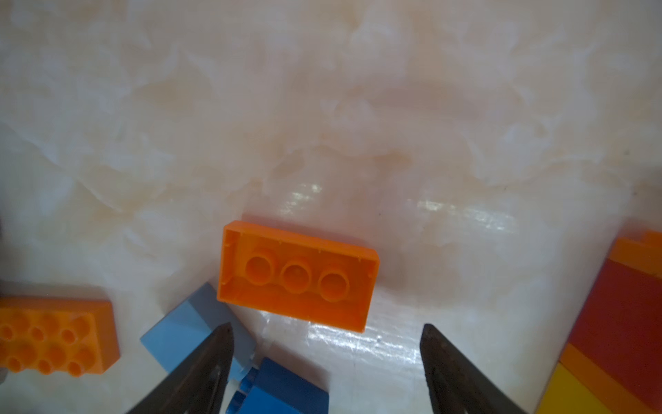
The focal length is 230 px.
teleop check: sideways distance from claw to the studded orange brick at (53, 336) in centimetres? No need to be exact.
14 cm to the left
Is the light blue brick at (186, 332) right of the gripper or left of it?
left
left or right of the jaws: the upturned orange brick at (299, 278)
left
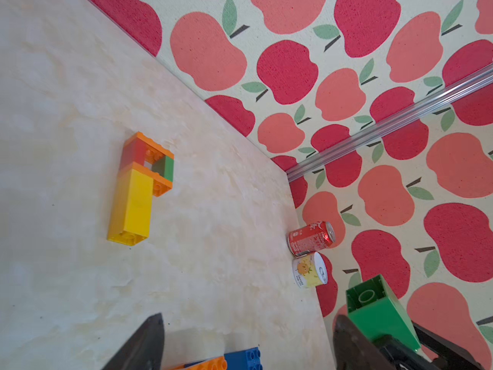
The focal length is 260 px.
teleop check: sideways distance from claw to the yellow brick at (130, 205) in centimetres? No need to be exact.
13 cm to the left
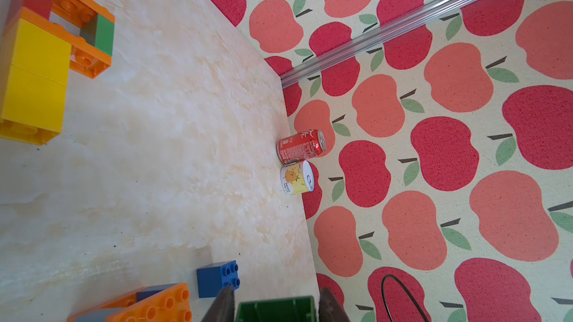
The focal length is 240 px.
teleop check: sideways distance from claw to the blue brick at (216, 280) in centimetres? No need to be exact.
7 cm to the left
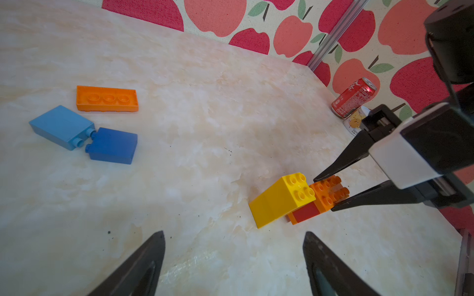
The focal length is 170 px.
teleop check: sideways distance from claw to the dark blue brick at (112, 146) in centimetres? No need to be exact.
13 cm to the left
